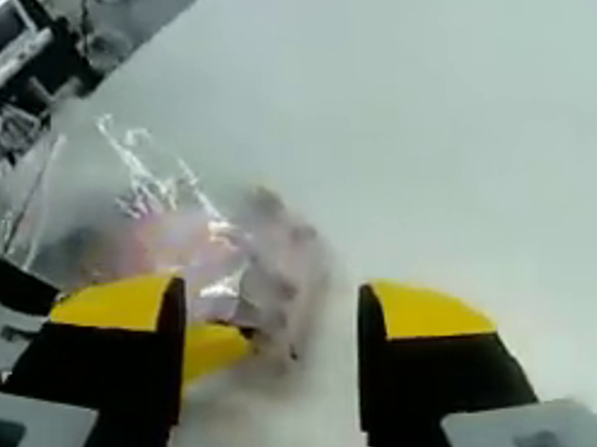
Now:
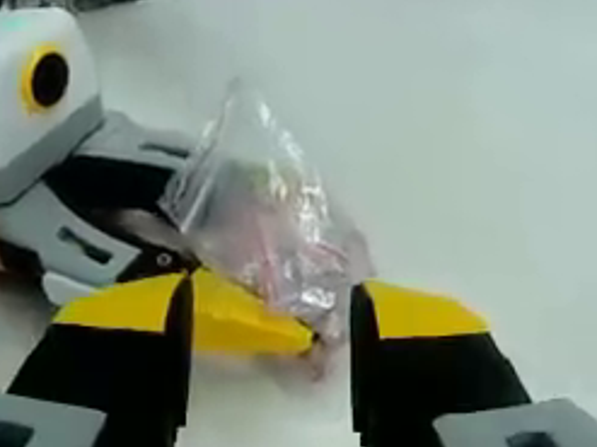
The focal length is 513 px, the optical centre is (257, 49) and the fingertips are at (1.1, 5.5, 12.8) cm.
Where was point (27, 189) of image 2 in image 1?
out of view
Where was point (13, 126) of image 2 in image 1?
out of view
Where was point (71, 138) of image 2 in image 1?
out of view
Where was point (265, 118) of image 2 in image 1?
[137, 139]
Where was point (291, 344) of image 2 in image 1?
[239, 343]
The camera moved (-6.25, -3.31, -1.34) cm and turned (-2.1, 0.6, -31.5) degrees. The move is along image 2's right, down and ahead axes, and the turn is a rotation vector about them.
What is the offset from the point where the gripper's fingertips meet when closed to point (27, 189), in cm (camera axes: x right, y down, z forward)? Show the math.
Same point in image 1: out of view, so can't triangulate
Depth ≈ 18.7 cm
Right of the camera ≈ -9.3 cm
Down from the camera ≈ 5.7 cm
From the fingertips = (right, down, depth) - fingertips = (-9.3, 5.7, 18.7) - (1.1, 5.5, 12.8) = (-10.4, 0.2, 5.9) cm
Would closing now pinch that exact spot? no
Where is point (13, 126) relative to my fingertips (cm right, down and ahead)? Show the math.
Same point in image 1: out of view, so can't triangulate
Depth ≈ 17.6 cm
Right of the camera ≈ -9.2 cm
Down from the camera ≈ 2.9 cm
From the fingertips = (right, down, depth) - fingertips = (-9.2, 2.9, 17.6) - (1.1, 5.5, 12.8) = (-10.3, -2.6, 4.8) cm
Would closing now pinch that exact spot? no
